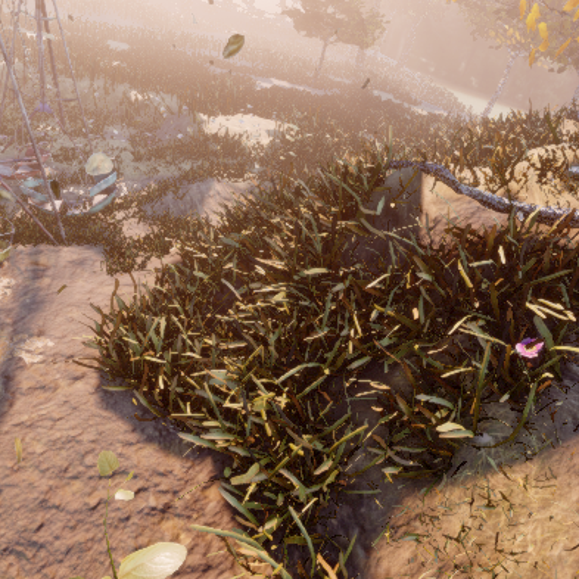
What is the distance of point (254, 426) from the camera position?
651 cm

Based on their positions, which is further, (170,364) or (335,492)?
(170,364)

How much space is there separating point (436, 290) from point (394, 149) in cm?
1611

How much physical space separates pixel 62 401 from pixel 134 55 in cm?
2906

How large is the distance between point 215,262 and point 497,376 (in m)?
7.00

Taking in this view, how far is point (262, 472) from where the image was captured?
19.5 feet

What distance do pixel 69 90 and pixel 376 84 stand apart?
33.7m

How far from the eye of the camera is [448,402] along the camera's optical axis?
18.8 ft

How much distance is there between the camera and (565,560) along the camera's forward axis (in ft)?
14.6

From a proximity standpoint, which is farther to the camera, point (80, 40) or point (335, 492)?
point (80, 40)

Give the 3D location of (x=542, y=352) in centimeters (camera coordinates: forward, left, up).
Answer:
(626, -339, -85)

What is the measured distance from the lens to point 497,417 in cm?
561

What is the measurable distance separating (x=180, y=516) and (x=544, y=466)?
4.65m

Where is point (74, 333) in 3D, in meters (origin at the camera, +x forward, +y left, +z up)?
(8.94, 4.07, -0.85)

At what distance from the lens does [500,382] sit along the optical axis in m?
6.02

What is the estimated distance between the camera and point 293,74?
39385 millimetres

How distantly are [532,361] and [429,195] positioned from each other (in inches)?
120

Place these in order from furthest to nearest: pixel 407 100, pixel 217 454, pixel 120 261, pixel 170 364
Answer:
pixel 407 100 > pixel 120 261 > pixel 170 364 > pixel 217 454

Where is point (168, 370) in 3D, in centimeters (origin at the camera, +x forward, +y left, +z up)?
(791, 203, -137)

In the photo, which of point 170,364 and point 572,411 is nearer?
point 572,411

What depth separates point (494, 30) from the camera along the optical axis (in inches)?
1862

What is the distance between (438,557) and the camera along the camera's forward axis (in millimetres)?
5020

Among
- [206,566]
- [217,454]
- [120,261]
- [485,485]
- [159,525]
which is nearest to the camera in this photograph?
[485,485]
